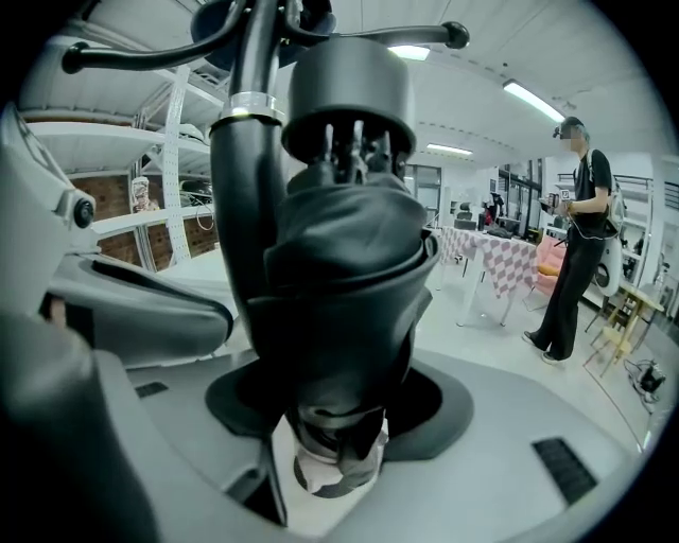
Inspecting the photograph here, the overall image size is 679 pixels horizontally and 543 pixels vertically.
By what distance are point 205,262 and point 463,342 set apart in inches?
68.42

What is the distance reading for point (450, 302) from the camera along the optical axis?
1564 mm

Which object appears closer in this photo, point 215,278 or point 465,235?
point 215,278

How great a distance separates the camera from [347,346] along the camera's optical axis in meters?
0.05

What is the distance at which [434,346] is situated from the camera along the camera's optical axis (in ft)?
3.42

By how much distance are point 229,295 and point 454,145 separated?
16.914 feet

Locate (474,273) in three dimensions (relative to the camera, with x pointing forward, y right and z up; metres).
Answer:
(1.041, 1.077, -0.045)

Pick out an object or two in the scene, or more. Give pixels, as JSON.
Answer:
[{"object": "umbrella", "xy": [345, 265]}]

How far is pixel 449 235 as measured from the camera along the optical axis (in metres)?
1.45

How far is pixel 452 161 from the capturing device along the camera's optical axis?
370.4 cm

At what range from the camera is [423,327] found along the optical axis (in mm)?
1259

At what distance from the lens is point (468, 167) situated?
139.42 inches

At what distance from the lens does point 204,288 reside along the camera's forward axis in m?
0.39

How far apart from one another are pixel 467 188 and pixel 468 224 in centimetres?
405.5

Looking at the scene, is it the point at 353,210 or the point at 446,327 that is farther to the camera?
the point at 446,327

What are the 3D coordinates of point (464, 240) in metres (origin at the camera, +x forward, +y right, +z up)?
(1.149, 1.069, 0.232)

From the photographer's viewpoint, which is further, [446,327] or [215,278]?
[446,327]

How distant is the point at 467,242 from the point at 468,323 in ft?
2.49
